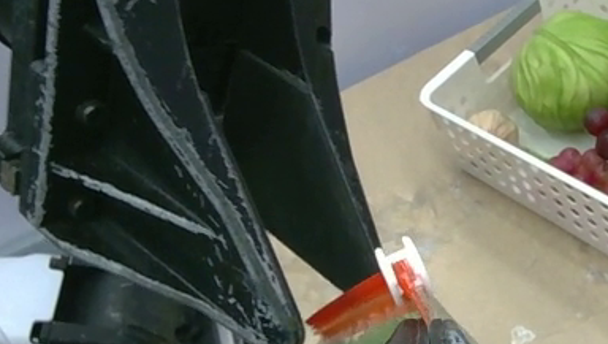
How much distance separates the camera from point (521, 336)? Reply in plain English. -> From where the picture was taken, point (521, 336) is about 0.45 metres away.
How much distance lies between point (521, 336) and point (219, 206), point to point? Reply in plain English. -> Measured in 3D, the distance from point (521, 336) to point (219, 206) is 0.34 metres.
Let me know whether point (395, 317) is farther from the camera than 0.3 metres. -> no
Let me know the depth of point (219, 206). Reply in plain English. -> From the lens, point (219, 206) is about 0.18 metres away.
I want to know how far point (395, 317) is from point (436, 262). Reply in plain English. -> In the real scene, point (395, 317) and point (436, 262) are separated by 0.38 metres, point to point.
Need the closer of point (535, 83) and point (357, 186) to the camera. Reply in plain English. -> Of point (535, 83) and point (357, 186), the lower depth value goes to point (357, 186).
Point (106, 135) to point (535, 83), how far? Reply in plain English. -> The straight-line distance between point (106, 135) and point (535, 83) is 0.39 metres.
